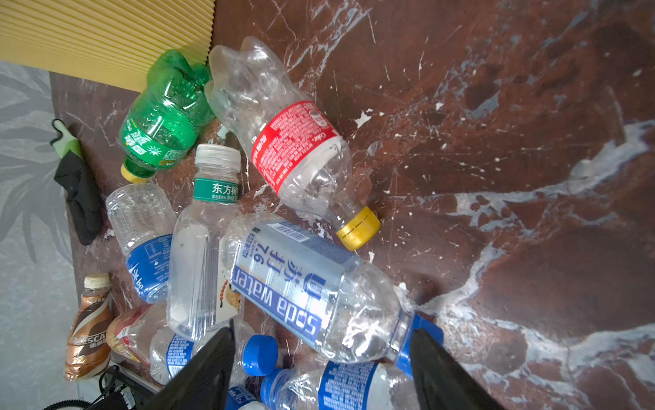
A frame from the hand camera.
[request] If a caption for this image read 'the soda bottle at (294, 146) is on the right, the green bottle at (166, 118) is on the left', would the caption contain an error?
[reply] no
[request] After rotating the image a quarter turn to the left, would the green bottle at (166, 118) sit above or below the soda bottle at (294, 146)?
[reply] below
